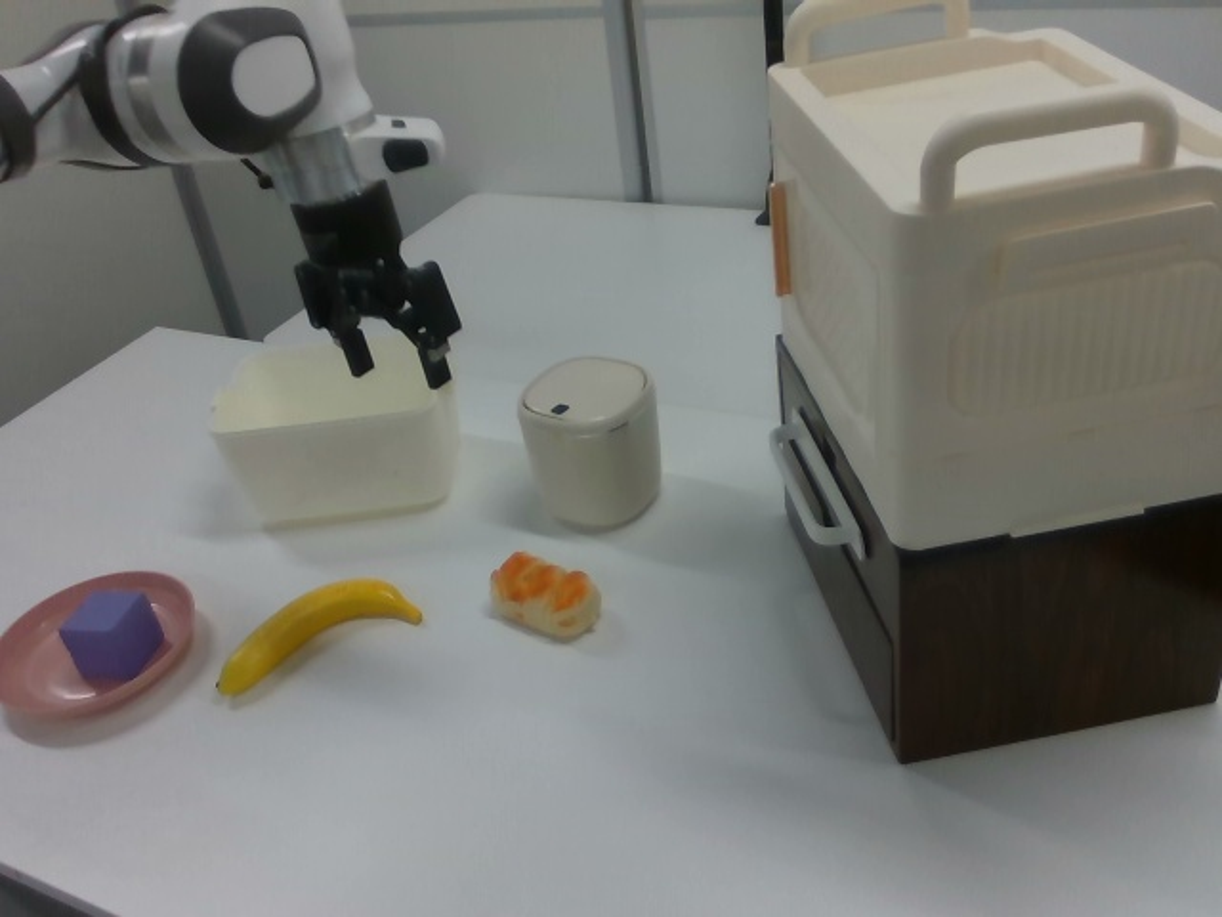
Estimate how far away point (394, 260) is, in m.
0.891
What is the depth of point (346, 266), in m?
0.876
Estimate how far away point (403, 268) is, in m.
0.897
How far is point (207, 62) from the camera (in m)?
0.716
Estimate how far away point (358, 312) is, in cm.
93.2
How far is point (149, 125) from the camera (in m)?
0.742
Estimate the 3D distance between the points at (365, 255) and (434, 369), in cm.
10.6
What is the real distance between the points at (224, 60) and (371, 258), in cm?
19.4
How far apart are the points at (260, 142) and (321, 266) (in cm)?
13.5
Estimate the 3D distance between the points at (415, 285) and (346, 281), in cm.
7.8
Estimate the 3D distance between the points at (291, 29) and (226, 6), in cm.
4.2
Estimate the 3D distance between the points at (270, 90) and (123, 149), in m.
0.114
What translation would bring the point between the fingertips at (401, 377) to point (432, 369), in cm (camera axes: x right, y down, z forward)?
3.2, -0.3, -4.1
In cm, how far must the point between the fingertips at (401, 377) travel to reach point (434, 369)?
5.4
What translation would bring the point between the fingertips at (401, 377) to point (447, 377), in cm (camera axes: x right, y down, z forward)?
4.3, 0.2, -3.4
